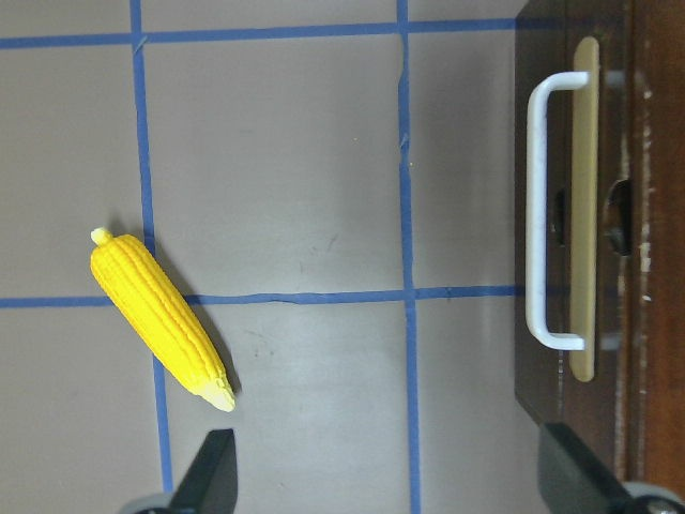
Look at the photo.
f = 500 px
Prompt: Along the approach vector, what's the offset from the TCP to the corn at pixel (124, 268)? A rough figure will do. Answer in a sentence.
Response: I'd say 266 mm.

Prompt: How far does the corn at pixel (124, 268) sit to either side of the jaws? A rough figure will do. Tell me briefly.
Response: Looks like 203 mm to the left.

